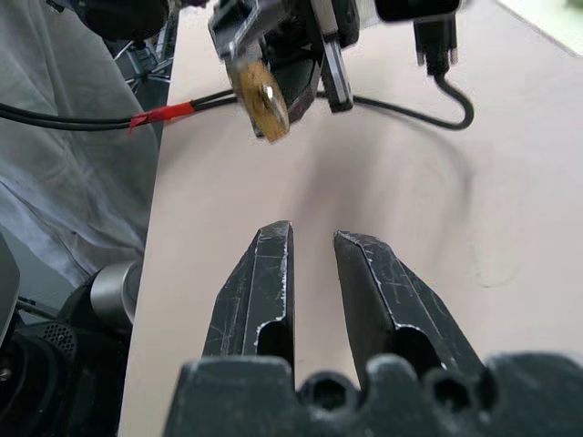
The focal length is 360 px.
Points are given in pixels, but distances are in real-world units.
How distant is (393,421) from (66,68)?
70.0 centimetres

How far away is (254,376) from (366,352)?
0.102ft

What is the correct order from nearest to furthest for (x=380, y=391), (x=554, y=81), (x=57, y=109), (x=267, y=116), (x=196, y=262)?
(x=380, y=391) → (x=267, y=116) → (x=196, y=262) → (x=554, y=81) → (x=57, y=109)

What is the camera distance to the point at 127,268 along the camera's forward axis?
13.87 inches

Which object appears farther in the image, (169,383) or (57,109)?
(57,109)

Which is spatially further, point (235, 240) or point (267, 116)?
point (235, 240)

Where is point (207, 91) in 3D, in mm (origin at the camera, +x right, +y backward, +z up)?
(-85, -389, 133)

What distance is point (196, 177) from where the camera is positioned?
0.982ft

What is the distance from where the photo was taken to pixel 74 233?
62.9 centimetres

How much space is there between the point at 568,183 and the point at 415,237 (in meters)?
0.110

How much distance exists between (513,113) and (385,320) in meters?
0.296

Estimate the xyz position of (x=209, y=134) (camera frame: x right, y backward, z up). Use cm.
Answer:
(-7.2, -33.7, 7.5)

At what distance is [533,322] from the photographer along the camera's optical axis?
0.182 m

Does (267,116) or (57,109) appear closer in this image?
(267,116)

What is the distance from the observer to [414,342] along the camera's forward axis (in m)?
0.063

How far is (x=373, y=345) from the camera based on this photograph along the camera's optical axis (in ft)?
0.226

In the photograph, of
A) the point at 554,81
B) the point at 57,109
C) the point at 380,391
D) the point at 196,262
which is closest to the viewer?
the point at 380,391

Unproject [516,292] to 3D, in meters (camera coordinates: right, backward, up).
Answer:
(0.125, -0.193, -0.043)

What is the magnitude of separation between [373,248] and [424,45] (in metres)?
0.150

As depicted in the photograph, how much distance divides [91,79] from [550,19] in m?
0.663

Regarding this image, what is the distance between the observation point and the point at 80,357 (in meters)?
0.265

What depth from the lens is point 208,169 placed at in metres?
0.303

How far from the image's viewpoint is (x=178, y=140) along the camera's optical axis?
1.109 ft
